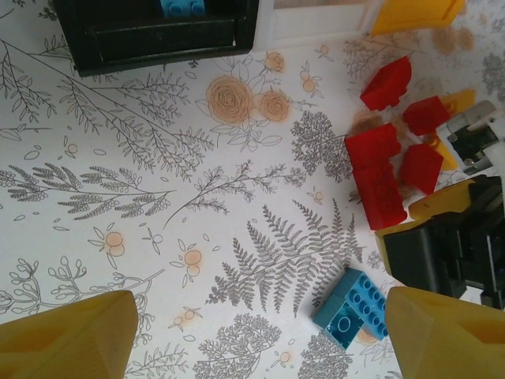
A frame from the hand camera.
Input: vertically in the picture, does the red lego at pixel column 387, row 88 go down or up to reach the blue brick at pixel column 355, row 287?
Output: down
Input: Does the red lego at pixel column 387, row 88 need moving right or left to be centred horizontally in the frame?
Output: left
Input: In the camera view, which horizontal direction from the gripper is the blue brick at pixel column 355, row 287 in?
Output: right
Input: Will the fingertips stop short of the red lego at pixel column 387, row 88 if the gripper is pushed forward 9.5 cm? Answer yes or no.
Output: Yes
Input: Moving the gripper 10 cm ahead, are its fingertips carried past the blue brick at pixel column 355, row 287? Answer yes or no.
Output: No
